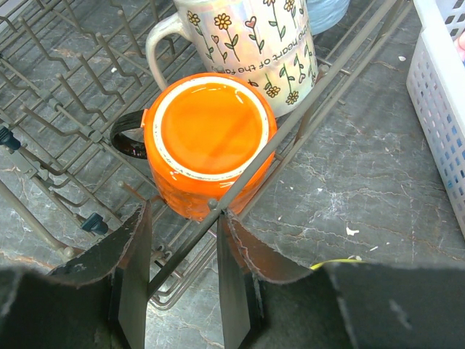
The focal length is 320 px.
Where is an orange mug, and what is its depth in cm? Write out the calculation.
Location: (208, 123)
Opposite edges: (153, 175), (246, 83)
Size in the image = √((246 − 153)² + (175 − 83)²) = 131 px
Actual size ≈ 8.3 cm
Distance = focal length × actual size ÷ size in the image = 320 × 8.3 ÷ 131 = 20.3 cm
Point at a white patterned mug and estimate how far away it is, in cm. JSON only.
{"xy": [248, 34], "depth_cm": 21.3}
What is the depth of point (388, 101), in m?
0.320
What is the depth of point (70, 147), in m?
0.356
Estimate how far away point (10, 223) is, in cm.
33.2
